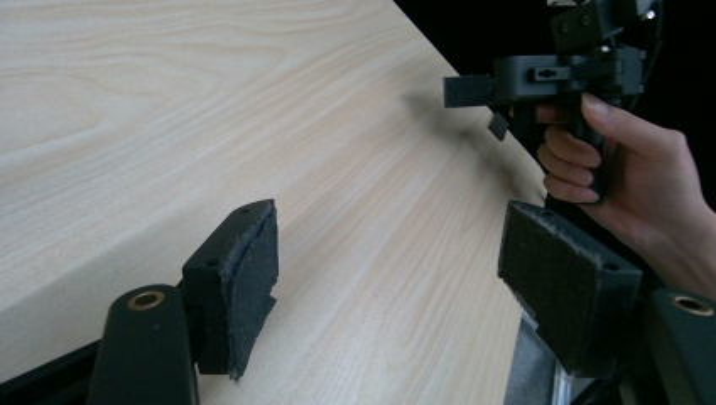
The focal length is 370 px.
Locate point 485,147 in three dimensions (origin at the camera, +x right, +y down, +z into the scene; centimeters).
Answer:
(12.0, -5.2, 34.5)

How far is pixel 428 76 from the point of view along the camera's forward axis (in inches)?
13.69

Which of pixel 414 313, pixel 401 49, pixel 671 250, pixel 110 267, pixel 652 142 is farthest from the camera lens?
pixel 401 49

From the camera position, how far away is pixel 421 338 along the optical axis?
18.7 cm

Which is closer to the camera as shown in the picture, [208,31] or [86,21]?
[86,21]

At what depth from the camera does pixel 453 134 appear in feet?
1.049

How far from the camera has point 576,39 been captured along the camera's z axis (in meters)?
0.273

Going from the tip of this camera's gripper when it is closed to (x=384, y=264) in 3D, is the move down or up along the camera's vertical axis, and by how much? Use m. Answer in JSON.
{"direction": "down", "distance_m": 0.026}

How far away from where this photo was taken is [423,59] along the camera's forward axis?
360mm

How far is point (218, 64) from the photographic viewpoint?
198mm

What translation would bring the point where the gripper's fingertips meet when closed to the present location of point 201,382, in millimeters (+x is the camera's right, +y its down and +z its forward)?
(-62, 52, 8)

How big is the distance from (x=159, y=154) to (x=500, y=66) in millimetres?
193

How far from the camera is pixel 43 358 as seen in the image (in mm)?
104

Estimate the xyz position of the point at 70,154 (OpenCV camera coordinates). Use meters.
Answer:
(-0.106, -0.018, 0.134)

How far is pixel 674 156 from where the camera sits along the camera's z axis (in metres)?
0.241

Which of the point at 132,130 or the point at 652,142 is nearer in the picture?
the point at 132,130

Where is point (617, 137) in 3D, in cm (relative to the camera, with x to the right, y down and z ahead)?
(17.3, -4.4, 24.3)

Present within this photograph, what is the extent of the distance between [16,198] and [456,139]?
0.285 m

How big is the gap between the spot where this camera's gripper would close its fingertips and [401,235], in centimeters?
10.5

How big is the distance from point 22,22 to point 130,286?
11.9 cm

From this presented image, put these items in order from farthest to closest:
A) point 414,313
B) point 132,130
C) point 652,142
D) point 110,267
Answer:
point 652,142
point 414,313
point 132,130
point 110,267

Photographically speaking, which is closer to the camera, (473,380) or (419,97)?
(473,380)

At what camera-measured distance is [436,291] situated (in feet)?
0.689

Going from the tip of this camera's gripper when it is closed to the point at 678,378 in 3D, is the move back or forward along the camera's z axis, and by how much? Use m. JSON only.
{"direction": "back", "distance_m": 0.063}

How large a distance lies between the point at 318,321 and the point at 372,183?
0.095 meters

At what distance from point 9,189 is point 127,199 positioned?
0.107 ft
